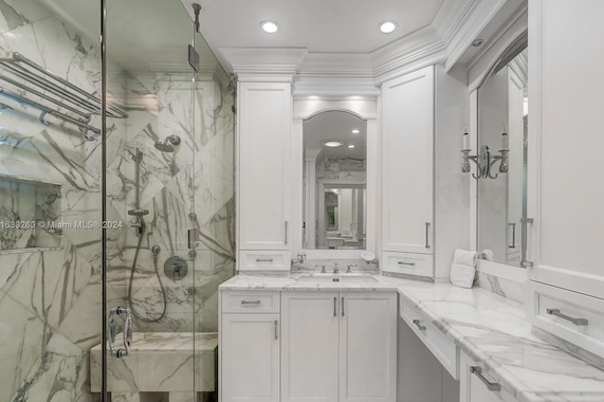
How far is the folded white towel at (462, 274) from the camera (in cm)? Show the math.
Edges: (450, 274), (474, 278)
Real span ≈ 16.6 cm
Apparent span = sqrt((474 - 450)^2 + (278 - 274)^2) = 24 px
Focal length ≈ 320 px
Distance from the camera = focal length * real span / apparent span = 320 * 16.6 / 24 = 221.3 cm
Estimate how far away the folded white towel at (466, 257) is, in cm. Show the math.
Edges: (453, 256), (476, 259)
Real span ≈ 15.5 cm
Apparent span = sqrt((476 - 453)^2 + (259 - 256)^2) = 23 px
Distance from the camera = focal length * real span / apparent span = 320 * 15.5 / 23 = 215.7 cm
